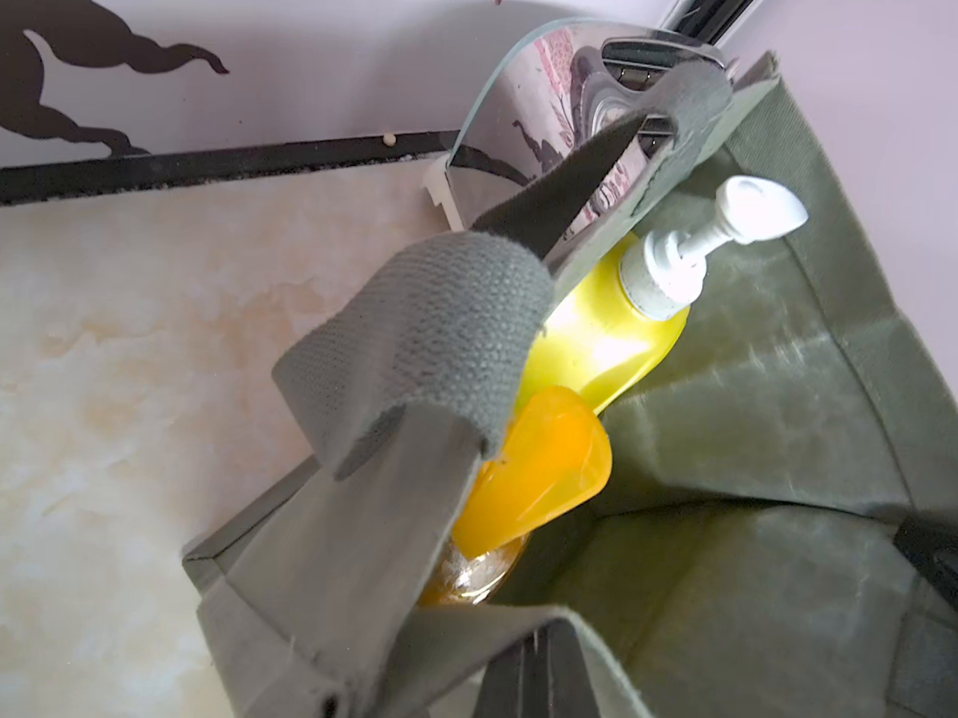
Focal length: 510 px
### sideways offset the white pump seen at (757, 209) vs gripper
Use mm.
Just about 84 mm right.

### How far must I push the gripper forward so the fingertips line up with the white pump seen at (757, 209) in mm?
129 mm in the pointing direction.

